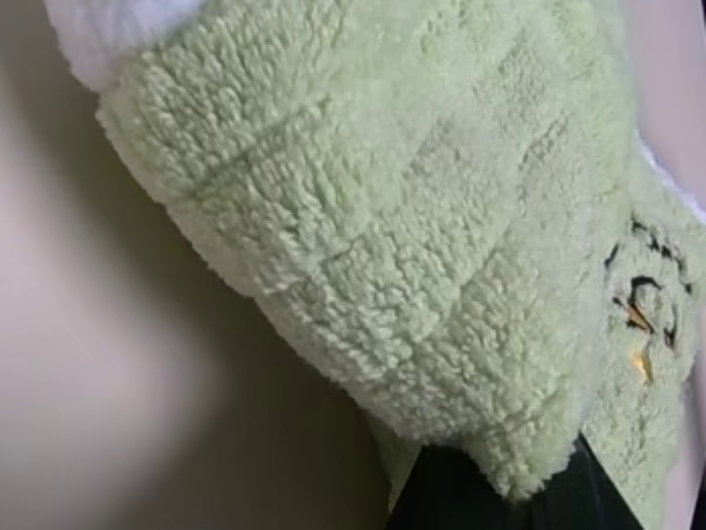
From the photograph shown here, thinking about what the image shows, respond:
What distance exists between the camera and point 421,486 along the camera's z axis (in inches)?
3.61

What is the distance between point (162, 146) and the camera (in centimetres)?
8.2

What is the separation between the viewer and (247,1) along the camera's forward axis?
82 mm

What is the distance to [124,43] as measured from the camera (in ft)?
0.262

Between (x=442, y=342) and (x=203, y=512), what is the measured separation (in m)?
0.051

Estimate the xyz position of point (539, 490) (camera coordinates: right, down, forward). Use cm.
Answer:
(2.2, 2.6, 9.0)

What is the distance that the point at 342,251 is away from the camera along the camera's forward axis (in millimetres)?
86

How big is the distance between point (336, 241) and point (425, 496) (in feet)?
0.102

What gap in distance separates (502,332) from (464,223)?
0.014 metres

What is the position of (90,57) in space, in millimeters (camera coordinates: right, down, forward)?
(-25, -20, 81)

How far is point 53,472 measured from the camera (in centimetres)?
9.9

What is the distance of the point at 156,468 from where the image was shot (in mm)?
112

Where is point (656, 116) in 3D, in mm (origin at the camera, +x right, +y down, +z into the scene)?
(167, -81, 437)

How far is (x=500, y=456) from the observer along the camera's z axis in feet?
0.297

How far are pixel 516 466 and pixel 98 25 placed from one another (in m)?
0.063

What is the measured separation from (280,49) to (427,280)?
0.029 m

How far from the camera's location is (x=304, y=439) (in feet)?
0.460
